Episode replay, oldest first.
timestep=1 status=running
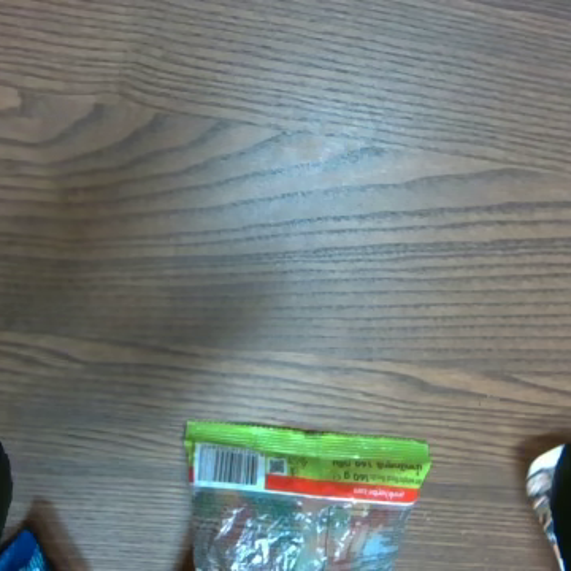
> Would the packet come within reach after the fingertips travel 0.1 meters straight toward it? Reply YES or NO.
NO
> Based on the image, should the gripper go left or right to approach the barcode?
Left
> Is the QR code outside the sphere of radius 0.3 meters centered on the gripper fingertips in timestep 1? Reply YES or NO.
NO
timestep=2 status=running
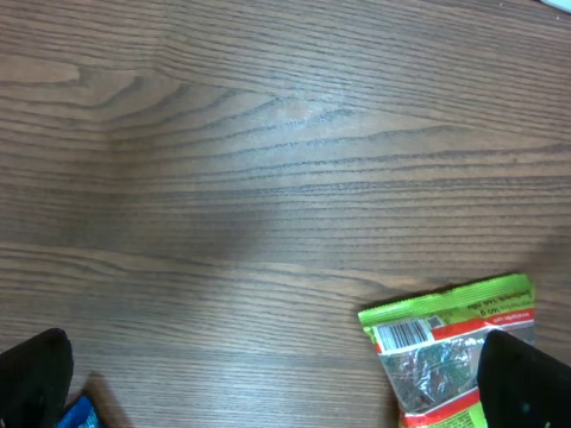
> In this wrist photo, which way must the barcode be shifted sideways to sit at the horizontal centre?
Left
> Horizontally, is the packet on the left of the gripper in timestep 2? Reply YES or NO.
NO
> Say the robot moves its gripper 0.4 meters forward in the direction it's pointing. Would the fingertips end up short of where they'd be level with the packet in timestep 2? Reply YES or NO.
NO
